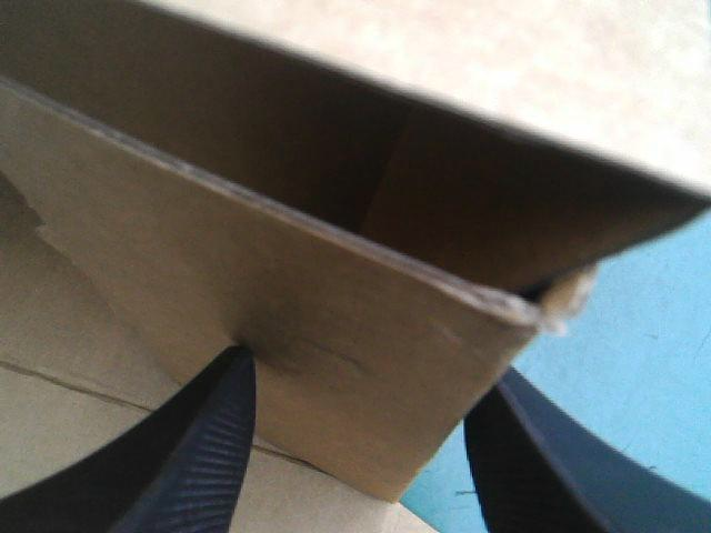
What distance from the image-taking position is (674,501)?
0.067 metres

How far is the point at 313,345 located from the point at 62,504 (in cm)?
4.7

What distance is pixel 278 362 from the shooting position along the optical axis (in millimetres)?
121

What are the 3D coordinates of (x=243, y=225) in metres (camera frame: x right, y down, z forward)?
(-0.015, -0.002, 0.075)

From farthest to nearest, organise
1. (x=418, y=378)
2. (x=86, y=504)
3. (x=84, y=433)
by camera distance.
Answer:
(x=84, y=433) → (x=418, y=378) → (x=86, y=504)

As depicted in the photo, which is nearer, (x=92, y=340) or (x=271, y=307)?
(x=271, y=307)

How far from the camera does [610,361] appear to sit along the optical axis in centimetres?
24.9

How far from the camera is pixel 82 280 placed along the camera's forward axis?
25.0cm

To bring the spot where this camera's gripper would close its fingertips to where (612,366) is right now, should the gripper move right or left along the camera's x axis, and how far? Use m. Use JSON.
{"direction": "right", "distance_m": 0.114}

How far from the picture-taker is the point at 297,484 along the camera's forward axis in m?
0.225

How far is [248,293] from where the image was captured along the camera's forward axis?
0.096m

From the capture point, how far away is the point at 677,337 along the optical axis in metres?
0.254

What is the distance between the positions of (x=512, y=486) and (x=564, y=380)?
16.9 centimetres

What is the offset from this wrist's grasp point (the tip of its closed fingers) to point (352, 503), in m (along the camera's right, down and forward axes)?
(-0.002, 0.074, 0.101)

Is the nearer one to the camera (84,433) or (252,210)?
(252,210)

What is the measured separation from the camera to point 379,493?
209mm

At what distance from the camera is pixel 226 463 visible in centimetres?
9.9

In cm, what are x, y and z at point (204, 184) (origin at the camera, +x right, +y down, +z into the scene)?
(-1.9, -0.7, 7.1)

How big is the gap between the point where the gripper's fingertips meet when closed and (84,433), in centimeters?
16.1

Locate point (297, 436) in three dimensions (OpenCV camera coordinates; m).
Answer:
(-0.019, 0.067, 0.187)

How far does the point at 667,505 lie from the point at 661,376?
0.687 ft

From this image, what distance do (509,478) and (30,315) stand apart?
0.742 ft

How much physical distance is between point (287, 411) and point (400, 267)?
10.9 centimetres

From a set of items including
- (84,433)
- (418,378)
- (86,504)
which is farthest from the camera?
(84,433)

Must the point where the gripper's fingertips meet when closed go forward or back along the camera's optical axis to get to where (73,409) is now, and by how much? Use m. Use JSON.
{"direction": "forward", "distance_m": 0.109}

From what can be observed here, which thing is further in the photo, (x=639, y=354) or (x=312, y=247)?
(x=639, y=354)

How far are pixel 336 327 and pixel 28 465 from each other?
201mm
